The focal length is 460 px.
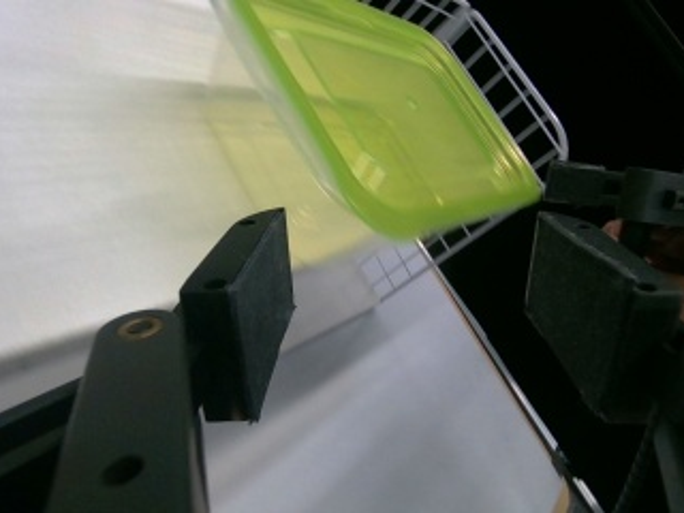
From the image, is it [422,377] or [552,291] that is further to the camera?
[422,377]

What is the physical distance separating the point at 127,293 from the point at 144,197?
87 mm

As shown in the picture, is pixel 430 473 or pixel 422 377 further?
pixel 422 377

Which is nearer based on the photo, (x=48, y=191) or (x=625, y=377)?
(x=625, y=377)

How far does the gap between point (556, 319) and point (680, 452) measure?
34 millimetres

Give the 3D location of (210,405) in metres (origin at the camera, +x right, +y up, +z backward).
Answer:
(-0.024, -0.027, -0.087)

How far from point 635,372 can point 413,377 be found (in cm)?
42.0

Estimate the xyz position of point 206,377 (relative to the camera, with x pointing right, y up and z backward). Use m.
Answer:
(-0.024, -0.021, -0.084)

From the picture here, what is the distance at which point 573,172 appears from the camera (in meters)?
0.23

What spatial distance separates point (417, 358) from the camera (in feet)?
1.65

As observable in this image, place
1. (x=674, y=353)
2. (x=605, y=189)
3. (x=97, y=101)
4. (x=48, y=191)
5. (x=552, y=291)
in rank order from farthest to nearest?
(x=97, y=101)
(x=48, y=191)
(x=605, y=189)
(x=552, y=291)
(x=674, y=353)

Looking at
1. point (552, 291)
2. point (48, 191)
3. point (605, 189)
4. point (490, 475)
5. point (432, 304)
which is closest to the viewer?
point (552, 291)

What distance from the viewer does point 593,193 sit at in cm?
23.2

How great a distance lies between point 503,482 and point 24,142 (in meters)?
0.53

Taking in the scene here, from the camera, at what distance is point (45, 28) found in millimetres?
409

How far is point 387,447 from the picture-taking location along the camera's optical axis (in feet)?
1.35

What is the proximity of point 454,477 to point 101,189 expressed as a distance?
40.2 cm

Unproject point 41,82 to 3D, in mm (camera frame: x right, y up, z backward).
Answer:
(-233, 136, -377)

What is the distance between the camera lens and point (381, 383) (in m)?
0.45

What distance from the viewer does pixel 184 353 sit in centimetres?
7.2

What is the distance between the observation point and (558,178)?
0.774 feet

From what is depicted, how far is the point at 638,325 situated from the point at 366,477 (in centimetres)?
35.6

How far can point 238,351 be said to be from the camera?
3.27 inches
